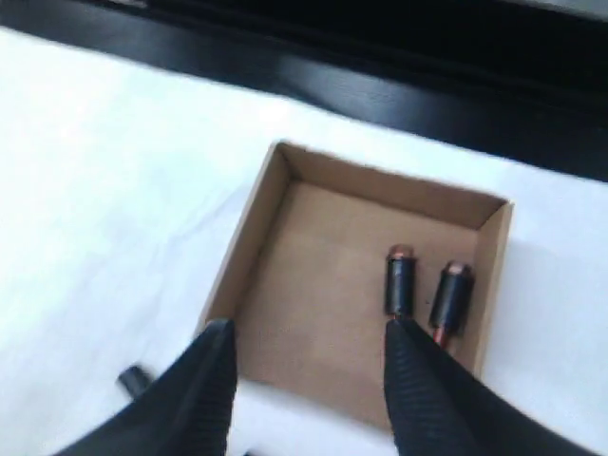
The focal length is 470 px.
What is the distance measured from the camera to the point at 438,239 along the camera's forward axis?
12.27 inches

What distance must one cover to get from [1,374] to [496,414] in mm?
310

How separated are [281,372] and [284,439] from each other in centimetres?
3.6

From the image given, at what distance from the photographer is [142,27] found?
37.1 centimetres

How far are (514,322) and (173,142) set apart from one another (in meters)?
0.255

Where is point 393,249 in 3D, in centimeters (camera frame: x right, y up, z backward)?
(5.8, -2.8, -30.8)

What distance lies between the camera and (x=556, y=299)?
0.963 feet

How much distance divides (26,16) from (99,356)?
28.0 cm

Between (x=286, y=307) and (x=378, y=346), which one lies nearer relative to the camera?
(x=378, y=346)

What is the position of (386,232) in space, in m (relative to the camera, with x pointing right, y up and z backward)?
(0.055, -0.017, -0.315)

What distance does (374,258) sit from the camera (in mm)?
309

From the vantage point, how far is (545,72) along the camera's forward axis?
1.152ft

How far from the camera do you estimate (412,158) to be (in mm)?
323

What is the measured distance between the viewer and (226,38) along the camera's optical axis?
36.3 cm

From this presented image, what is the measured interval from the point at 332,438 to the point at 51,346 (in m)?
0.180

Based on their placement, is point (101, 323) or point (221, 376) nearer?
point (221, 376)

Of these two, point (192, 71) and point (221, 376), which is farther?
point (192, 71)

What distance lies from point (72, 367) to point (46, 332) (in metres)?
0.028

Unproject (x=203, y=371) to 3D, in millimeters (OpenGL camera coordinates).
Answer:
(-19, -31, -87)

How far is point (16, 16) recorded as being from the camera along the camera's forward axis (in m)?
0.378

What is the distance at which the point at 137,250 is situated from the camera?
0.308m
